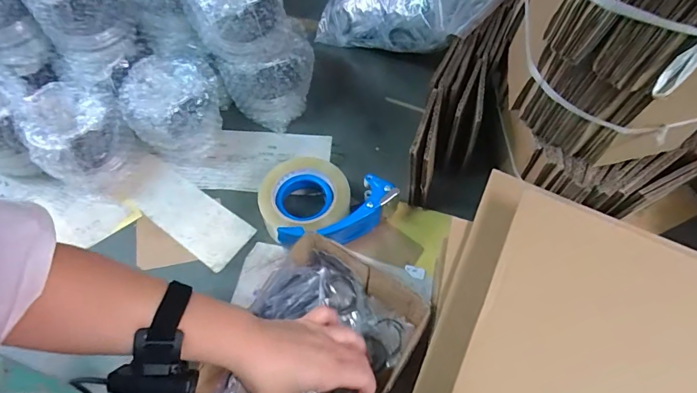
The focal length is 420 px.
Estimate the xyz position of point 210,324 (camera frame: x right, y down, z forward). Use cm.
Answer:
(-11.5, 10.7, 34.5)

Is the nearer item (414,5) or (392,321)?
(392,321)

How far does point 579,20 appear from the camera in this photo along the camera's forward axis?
0.35m

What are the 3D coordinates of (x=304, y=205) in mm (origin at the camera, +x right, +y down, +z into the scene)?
(-63, 13, 596)

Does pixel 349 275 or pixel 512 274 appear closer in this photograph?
pixel 512 274

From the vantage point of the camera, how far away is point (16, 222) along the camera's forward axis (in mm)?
269

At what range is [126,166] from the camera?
1.900ft

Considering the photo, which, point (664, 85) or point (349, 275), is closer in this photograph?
point (664, 85)

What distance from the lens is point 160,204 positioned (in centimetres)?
56.7

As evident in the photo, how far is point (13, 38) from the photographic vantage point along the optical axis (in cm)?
52.7

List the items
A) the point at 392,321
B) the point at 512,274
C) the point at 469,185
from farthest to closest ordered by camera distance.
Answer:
the point at 469,185 → the point at 392,321 → the point at 512,274

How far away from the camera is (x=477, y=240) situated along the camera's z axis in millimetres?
444

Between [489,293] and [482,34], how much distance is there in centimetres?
35.4

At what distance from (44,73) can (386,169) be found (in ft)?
1.64

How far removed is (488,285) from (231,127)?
0.43 metres

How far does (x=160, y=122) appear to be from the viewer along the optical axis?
0.51 m

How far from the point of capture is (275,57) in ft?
1.84

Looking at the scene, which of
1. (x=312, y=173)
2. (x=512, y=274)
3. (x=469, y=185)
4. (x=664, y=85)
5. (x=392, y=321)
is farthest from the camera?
(x=469, y=185)

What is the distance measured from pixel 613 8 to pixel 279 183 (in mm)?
378

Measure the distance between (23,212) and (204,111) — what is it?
0.29 meters

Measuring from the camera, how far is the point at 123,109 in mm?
520

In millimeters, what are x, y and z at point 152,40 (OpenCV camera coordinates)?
(-274, -216, 575)

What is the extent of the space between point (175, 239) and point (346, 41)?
0.43 m
